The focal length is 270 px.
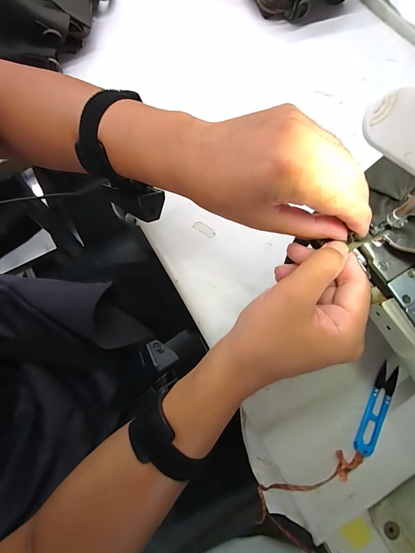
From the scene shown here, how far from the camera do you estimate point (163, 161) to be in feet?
0.660

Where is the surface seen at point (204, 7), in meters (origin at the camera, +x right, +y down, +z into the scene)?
(-0.006, -0.506, 0.513)

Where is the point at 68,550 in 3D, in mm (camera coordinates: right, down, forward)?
(-108, 212, 212)

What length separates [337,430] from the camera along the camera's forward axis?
0.950 ft

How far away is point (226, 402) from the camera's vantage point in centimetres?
19.7

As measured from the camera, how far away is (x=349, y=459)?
0.276 meters

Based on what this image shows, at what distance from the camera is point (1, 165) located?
40.5cm

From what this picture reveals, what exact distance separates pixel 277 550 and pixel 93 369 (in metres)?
0.495

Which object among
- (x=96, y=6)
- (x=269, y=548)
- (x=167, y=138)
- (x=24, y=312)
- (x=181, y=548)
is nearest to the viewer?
(x=167, y=138)

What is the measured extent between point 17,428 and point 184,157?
1.220 ft

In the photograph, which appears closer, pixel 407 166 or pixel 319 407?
pixel 407 166

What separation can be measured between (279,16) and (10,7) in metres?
0.425

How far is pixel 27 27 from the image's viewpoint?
1.285 ft

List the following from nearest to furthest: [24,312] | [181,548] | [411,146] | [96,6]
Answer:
[411,146] < [24,312] < [96,6] < [181,548]

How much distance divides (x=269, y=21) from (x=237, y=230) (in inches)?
16.97

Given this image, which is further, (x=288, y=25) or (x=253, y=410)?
(x=288, y=25)

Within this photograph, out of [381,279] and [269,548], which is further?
[269,548]

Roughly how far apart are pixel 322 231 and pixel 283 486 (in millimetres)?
260

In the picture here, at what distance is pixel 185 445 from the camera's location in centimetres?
20.2

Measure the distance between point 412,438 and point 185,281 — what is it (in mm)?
300

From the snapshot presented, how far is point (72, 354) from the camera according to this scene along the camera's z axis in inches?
15.29

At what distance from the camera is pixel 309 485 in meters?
0.271

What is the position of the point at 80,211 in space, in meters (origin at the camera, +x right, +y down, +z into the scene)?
(-0.479, -0.245, 1.034)
